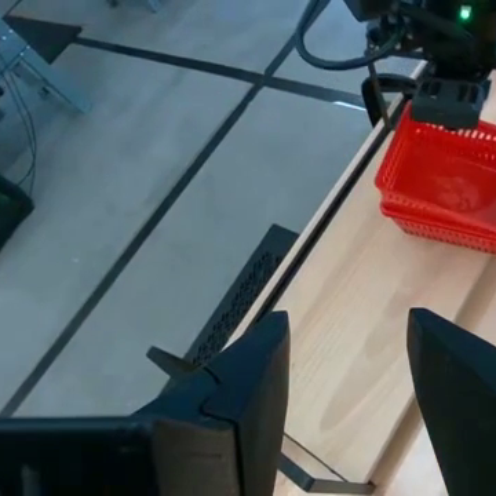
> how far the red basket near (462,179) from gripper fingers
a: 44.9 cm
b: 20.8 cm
a
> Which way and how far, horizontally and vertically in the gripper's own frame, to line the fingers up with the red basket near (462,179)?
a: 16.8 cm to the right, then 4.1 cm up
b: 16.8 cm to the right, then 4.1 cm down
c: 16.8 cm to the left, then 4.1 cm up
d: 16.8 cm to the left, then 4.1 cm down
b
